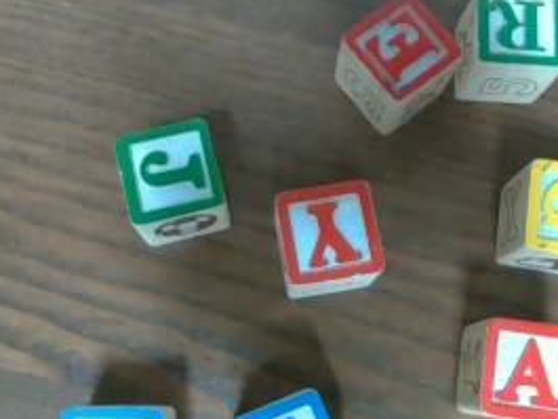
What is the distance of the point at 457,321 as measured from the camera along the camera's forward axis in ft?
0.777

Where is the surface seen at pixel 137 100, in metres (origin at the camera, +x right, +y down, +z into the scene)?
(-0.052, -0.040, 0.256)

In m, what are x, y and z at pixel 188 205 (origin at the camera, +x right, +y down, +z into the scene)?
(-0.028, -0.001, 0.215)

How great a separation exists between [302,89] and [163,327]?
0.101 m

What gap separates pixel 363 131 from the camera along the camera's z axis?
0.254 meters

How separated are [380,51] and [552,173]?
0.068m

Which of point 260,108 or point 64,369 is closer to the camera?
point 64,369

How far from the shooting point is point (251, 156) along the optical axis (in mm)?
251

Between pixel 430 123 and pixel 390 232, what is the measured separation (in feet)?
0.146

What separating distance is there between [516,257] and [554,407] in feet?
0.168

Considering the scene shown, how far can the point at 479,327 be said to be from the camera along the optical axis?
0.217m

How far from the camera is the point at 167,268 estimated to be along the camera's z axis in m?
0.240

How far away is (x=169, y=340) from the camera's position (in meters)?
0.234

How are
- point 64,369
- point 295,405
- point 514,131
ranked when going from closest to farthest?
point 295,405 → point 64,369 → point 514,131

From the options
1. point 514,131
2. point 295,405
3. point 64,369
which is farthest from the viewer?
point 514,131

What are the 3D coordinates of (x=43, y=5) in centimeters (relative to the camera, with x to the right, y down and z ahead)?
(-8.9, -7.7, 26.6)

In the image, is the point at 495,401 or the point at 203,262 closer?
the point at 495,401

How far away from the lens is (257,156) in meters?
0.251

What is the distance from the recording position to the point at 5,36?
26.3cm

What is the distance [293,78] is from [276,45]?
0.015 m

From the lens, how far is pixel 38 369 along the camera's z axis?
23.1 cm

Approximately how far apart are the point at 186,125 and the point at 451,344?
0.382ft
